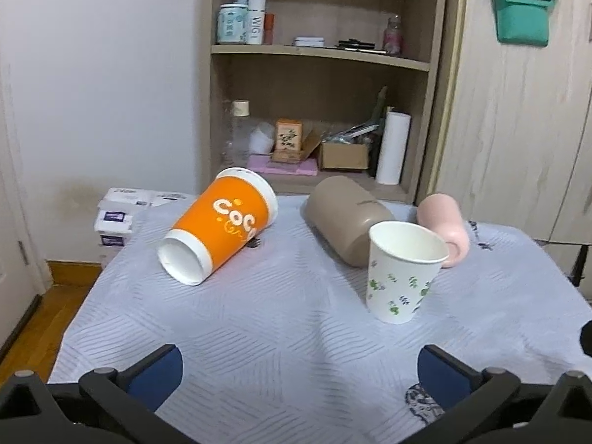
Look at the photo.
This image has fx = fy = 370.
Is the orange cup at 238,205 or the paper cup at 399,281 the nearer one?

paper cup

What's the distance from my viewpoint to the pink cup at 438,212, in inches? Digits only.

17.4

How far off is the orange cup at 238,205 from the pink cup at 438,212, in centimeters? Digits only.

24.9

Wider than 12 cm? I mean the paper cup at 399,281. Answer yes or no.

No

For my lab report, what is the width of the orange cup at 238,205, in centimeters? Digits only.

7.1

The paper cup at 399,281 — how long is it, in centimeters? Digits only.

9.8

